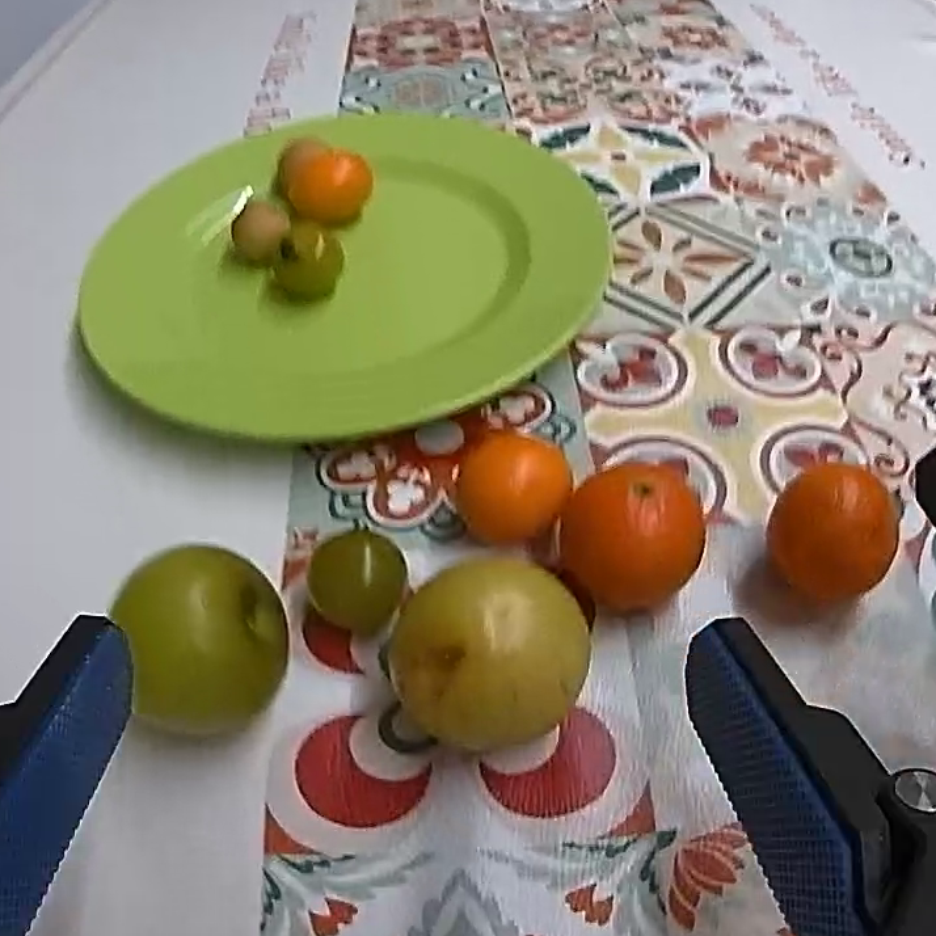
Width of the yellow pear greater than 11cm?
Nope
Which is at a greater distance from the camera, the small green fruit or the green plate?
green plate
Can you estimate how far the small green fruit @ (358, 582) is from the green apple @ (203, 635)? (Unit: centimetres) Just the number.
4.7
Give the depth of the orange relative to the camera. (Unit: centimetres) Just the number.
33.8
